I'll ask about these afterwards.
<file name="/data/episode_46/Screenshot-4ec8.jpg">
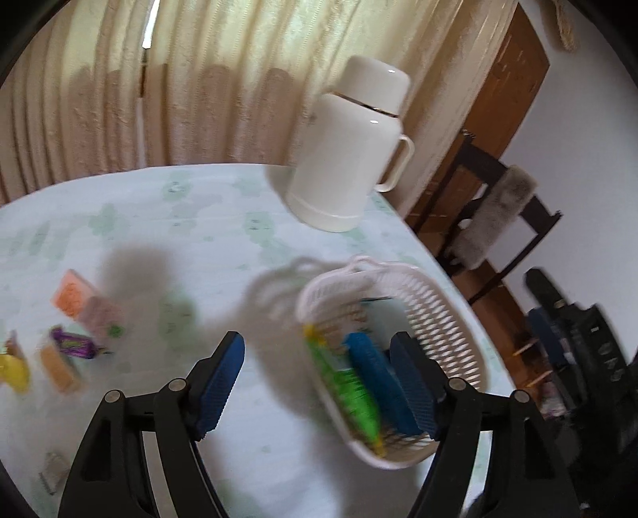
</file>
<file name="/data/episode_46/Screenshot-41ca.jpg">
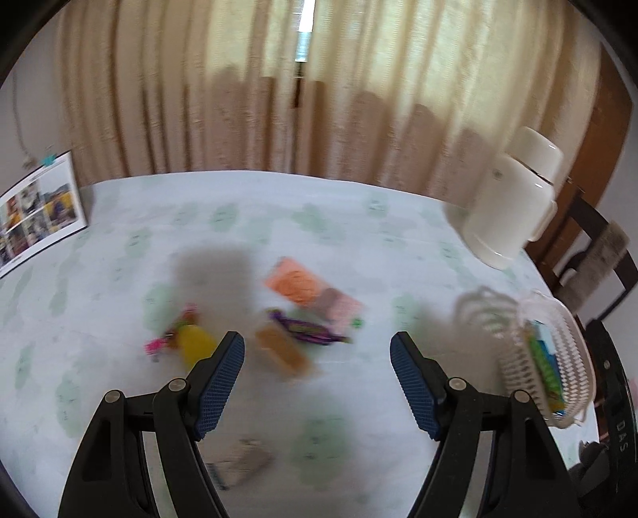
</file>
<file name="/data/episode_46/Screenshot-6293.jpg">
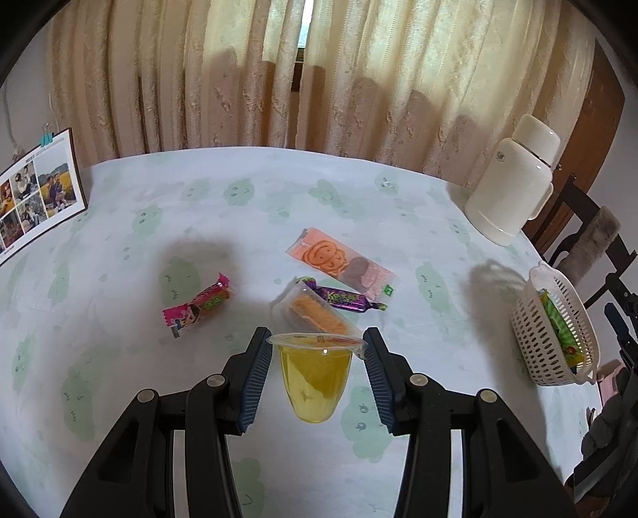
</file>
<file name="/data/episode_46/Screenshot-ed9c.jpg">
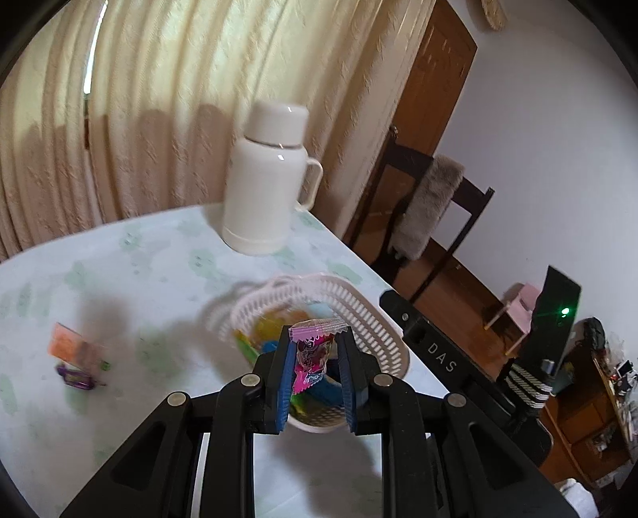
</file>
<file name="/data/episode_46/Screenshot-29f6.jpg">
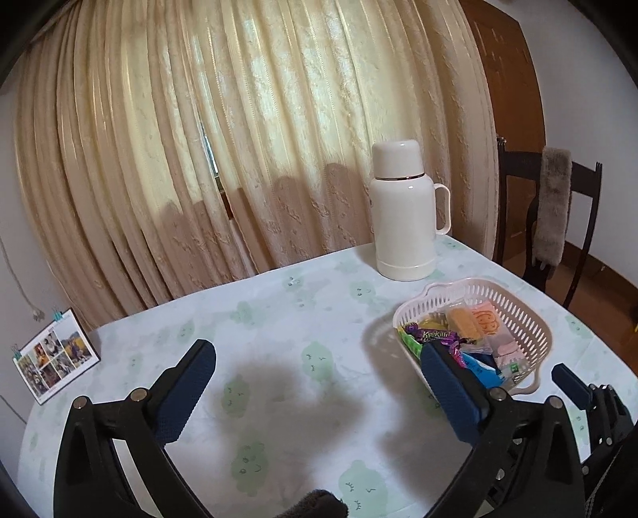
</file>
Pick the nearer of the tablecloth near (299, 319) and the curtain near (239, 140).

the tablecloth

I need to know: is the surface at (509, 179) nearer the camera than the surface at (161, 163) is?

no

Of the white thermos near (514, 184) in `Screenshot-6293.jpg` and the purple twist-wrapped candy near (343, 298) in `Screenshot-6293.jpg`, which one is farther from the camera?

the white thermos

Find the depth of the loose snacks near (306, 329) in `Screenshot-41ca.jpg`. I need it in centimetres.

22.7 cm

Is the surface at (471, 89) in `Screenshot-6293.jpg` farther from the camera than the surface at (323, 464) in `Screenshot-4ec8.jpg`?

yes

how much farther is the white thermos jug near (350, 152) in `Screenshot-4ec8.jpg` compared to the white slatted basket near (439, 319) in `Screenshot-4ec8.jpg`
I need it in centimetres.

3.8 cm

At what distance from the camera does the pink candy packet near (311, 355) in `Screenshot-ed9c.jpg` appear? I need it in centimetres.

11.4 cm

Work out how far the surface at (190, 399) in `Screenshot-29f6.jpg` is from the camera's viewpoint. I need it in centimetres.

7.9 cm

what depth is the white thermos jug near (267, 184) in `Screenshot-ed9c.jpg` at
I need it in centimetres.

33.1 cm

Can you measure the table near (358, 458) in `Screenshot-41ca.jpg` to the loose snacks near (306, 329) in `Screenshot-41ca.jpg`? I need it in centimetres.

13.0 cm

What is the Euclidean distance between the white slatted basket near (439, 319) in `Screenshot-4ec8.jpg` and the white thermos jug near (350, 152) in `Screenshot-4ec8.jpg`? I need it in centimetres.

21.7 cm

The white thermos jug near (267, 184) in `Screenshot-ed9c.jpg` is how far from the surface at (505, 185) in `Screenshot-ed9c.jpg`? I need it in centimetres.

209.6 cm

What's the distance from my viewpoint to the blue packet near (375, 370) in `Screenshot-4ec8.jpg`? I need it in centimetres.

16.4 cm

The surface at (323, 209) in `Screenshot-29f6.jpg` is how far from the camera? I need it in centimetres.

90.2 cm

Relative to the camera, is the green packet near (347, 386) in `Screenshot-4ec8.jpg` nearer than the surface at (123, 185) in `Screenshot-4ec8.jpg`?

yes

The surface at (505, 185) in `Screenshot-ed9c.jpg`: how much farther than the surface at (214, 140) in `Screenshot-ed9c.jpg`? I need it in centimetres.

74.9 cm

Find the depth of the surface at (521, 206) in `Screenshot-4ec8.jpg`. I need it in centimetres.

52.4 cm

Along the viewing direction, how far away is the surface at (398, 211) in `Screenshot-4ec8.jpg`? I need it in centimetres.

123.4 cm

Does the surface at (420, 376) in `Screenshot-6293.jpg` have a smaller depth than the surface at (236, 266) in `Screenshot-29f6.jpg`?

yes

